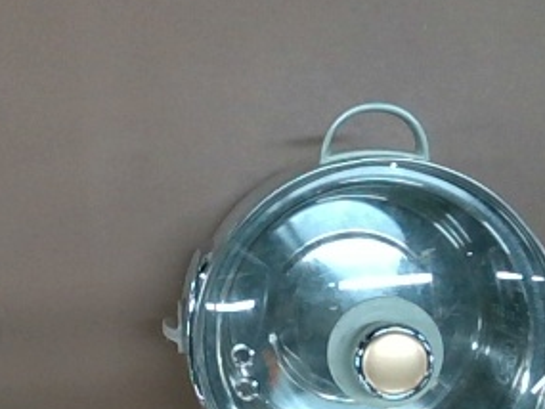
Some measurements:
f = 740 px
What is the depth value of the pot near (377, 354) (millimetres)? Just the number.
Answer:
435
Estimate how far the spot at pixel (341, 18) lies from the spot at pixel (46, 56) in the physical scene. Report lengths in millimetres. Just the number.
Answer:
240
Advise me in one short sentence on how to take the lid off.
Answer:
Grip the round knob in the middle and lift the lid straight up gently.
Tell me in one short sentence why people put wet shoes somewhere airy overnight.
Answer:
Moving air helps them dry and keeps them from smelling musty.
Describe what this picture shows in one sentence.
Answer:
A round pot with a clear lid and a pale loop handle sits on a plain brown surface, partly cut off at the edge of the view.
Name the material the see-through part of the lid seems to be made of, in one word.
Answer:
Glass
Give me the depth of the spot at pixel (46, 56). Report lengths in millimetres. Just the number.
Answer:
598
